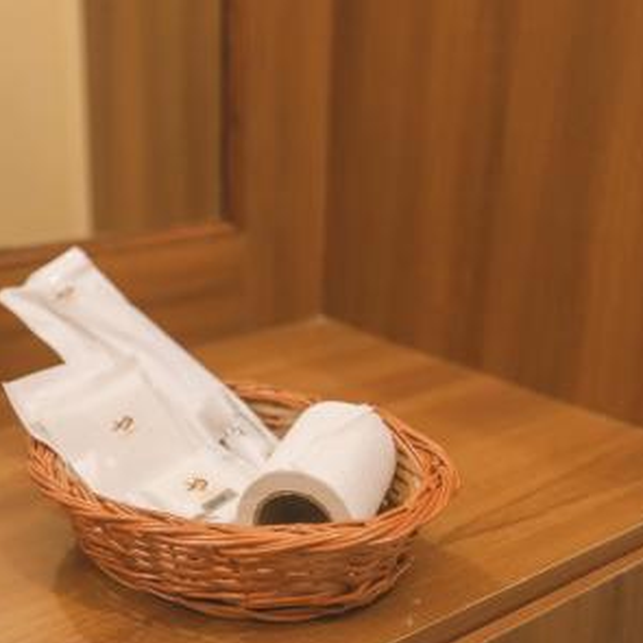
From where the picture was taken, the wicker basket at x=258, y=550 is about 90.1 cm away.
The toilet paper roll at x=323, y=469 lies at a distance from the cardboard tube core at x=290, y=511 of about 4.2 cm.
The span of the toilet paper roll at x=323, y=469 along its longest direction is 10.4 cm.
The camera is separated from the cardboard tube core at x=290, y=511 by 98.0 cm.
